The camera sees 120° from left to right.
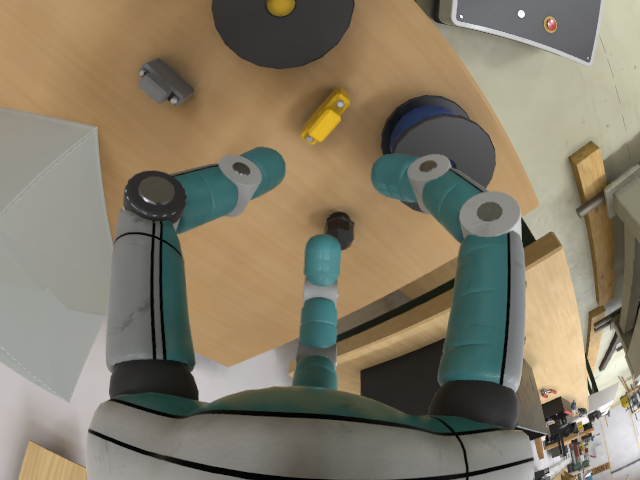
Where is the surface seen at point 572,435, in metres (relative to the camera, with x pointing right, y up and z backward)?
(2.555, -1.978, -1.858)

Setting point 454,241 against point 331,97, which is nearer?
point 331,97

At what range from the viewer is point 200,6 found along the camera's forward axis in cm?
16.1

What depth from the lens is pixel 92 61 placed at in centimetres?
18.0

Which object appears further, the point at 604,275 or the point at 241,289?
the point at 604,275

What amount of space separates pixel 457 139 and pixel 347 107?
0.252 ft

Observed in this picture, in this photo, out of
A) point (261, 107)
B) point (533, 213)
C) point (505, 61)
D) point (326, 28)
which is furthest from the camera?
point (533, 213)

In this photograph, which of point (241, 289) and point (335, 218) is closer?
point (335, 218)

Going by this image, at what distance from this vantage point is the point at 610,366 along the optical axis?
2864 mm

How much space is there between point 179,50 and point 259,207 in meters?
0.160

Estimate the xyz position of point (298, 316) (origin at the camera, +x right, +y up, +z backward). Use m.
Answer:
(-0.030, -0.105, -0.409)

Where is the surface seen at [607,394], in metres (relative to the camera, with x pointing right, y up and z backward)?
(2.315, -1.244, -1.431)

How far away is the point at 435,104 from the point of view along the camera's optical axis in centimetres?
20.3

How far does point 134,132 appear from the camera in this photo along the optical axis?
9.11 inches

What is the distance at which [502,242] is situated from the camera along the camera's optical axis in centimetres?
6.4

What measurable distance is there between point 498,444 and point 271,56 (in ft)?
0.613

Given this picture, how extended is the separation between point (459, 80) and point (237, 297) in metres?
0.351

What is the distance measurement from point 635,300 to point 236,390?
234.8 cm

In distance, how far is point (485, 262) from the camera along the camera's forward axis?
0.063m

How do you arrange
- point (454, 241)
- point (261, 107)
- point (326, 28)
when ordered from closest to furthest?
point (326, 28), point (261, 107), point (454, 241)

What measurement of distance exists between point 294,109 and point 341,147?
4.9cm

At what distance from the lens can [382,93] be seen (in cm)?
20.5

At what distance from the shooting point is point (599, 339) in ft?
6.603
